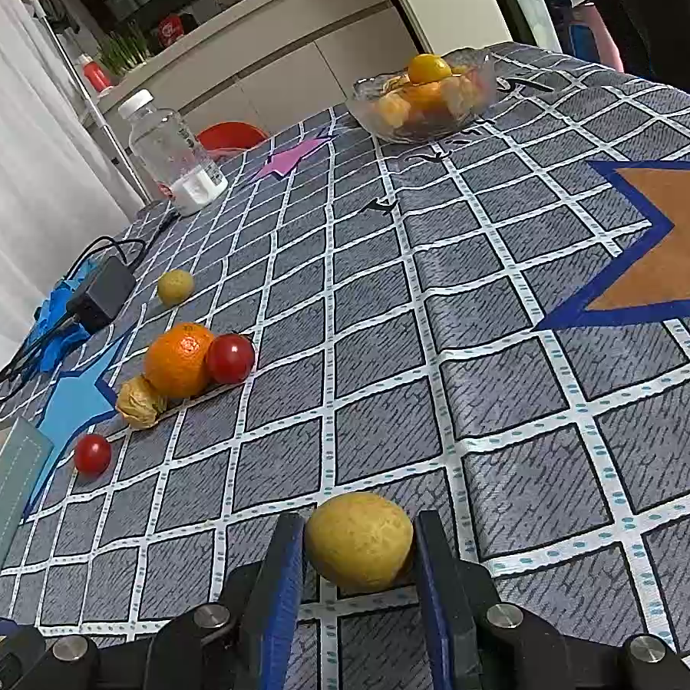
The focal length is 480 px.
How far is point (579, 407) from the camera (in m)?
0.130
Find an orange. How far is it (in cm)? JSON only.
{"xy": [177, 369], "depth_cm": 21.4}
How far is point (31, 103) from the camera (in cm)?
101.7
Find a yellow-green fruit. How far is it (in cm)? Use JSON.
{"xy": [356, 539], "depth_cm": 10.6}
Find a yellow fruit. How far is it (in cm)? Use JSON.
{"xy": [429, 68], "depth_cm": 30.6}
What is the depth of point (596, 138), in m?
0.214
